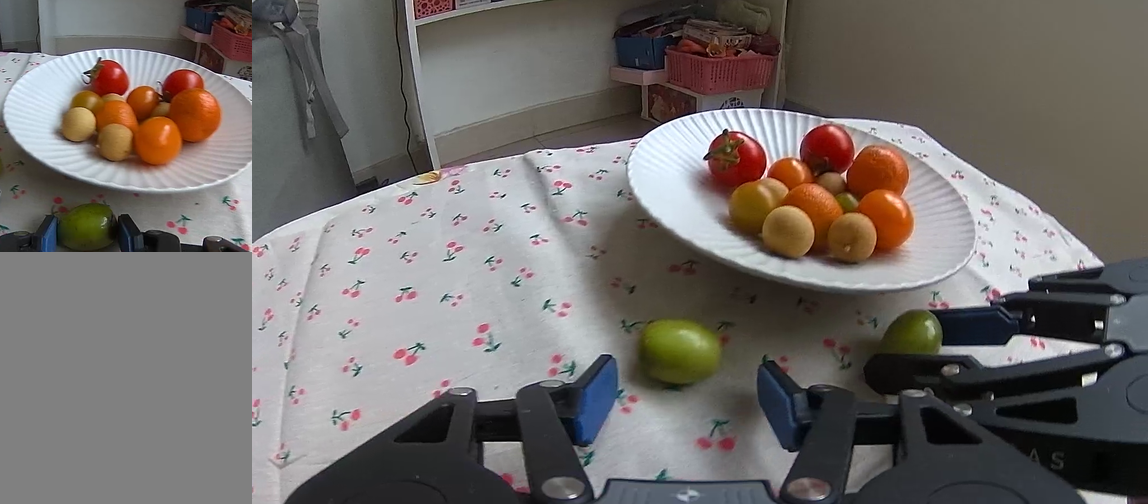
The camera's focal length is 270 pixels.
Between the green fruit @ [87, 227] and point [182, 93], the one closer to the camera is the green fruit @ [87, 227].
Seen from the camera, of point [243, 206] and point [108, 105] the further one is point [108, 105].
Seen from the camera, point [118, 116] lies at a depth of 8 inches.
Measured from the camera, point [38, 42] is 44 inches away.
